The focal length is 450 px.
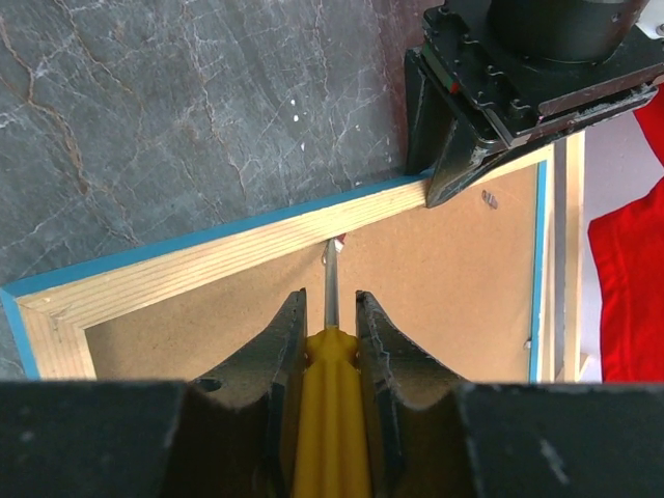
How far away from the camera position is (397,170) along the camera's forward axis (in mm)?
277

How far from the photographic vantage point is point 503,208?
1.236ft

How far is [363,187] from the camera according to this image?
254 millimetres

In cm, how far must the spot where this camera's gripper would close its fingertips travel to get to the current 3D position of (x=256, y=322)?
6.3

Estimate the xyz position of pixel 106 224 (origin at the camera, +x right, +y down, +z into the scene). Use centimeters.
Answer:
(-7.8, -0.8, 15.6)

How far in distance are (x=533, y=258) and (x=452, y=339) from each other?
16.4cm

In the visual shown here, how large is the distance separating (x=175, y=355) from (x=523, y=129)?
16.3 centimetres

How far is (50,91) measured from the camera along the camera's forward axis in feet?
0.455

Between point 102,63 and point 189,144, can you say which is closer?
point 102,63

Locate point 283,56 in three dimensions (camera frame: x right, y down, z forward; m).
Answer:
(-0.022, -0.087, 0.202)

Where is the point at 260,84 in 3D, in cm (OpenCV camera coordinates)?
(-3.1, -7.1, 19.5)

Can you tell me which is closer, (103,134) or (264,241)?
(103,134)

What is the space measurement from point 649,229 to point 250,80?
344mm

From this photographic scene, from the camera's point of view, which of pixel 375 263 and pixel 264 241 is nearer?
pixel 264 241

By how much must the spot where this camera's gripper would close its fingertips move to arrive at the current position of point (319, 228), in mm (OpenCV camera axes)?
(-7, -27, 62)

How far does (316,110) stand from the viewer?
8.69 inches

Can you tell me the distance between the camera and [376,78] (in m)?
0.250

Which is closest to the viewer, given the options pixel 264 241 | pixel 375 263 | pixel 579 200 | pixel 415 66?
pixel 264 241

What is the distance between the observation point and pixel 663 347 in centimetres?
34.5

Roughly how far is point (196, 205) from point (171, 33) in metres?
0.064

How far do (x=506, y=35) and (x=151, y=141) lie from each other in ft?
0.486

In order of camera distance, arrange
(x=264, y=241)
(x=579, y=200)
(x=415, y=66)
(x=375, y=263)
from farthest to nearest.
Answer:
(x=579, y=200) > (x=375, y=263) > (x=415, y=66) > (x=264, y=241)

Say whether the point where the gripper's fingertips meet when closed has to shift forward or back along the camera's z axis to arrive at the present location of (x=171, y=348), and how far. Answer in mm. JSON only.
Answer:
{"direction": "forward", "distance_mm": 21}

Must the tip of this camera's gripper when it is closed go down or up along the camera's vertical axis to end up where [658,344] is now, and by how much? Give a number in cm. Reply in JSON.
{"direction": "down", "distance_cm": 5.8}

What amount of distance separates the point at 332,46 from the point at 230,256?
0.120 meters

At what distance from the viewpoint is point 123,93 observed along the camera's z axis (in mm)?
154

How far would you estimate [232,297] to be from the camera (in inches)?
7.43
